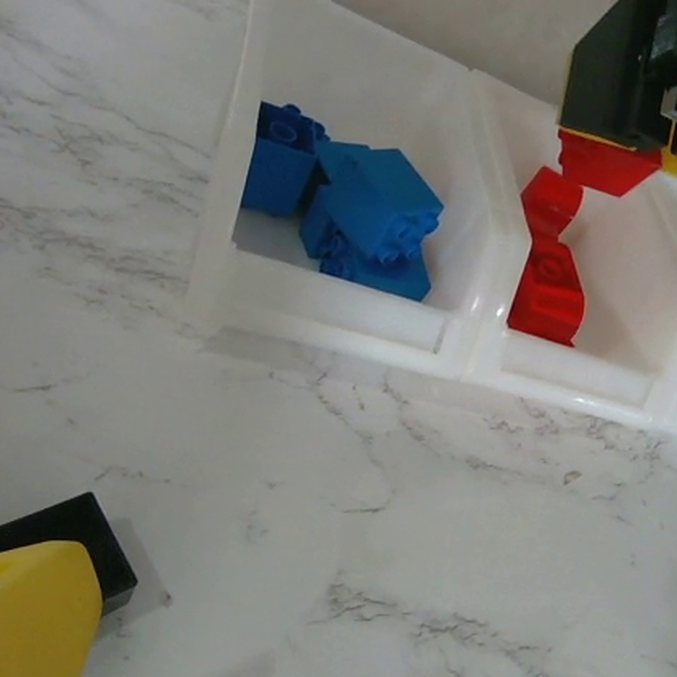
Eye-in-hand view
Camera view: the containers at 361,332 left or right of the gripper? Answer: left
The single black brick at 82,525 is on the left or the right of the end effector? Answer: left
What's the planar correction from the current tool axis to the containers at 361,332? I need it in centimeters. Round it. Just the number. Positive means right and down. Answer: (-2, 4)
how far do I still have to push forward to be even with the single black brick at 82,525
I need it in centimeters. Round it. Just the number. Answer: 7
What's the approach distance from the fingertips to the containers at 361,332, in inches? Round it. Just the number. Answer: 7
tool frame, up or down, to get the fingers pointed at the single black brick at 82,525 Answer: down
